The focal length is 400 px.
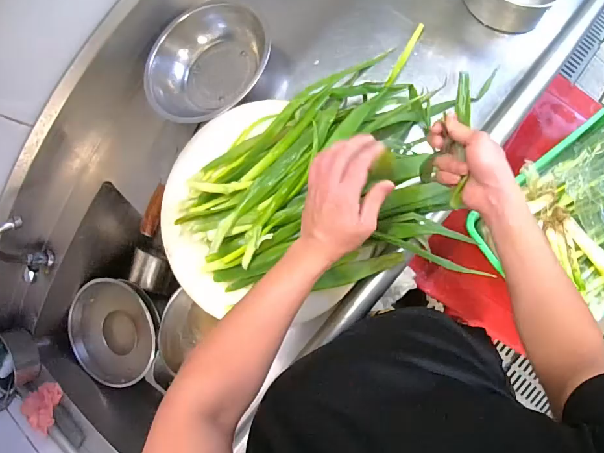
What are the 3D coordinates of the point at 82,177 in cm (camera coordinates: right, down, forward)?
(-51.5, -12.2, 82.5)

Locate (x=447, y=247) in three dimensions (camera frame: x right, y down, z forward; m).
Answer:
(0.357, 0.050, 0.942)

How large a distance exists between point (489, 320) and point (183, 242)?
69.0 centimetres

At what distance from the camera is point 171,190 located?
649mm

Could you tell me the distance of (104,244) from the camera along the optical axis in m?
0.980

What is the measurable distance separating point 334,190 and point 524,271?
23.7 cm

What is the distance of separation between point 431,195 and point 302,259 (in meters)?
0.239

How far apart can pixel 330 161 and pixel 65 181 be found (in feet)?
2.181

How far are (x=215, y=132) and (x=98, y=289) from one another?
626 mm

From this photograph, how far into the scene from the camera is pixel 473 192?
1.446ft

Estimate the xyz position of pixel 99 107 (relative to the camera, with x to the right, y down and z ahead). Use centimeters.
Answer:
(-43.6, -25.4, 74.5)

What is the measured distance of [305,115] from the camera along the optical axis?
59.6cm

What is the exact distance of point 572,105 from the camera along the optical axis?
0.822 meters

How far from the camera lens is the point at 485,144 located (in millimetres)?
418

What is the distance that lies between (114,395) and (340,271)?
78.7 cm

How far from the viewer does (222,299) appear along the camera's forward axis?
61.8cm

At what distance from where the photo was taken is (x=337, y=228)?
0.461 metres

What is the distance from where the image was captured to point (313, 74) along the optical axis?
0.719 metres
